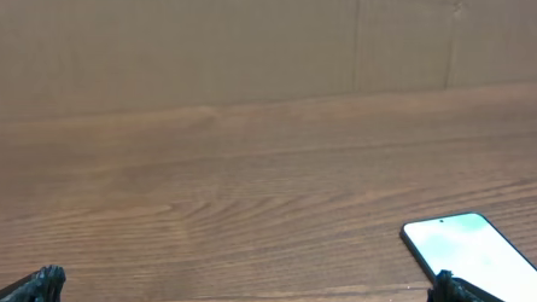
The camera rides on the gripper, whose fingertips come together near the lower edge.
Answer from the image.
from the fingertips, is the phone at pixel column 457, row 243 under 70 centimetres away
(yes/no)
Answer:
yes
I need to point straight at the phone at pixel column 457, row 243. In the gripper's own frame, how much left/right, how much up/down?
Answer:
17.1 centimetres right / 13.5 centimetres down
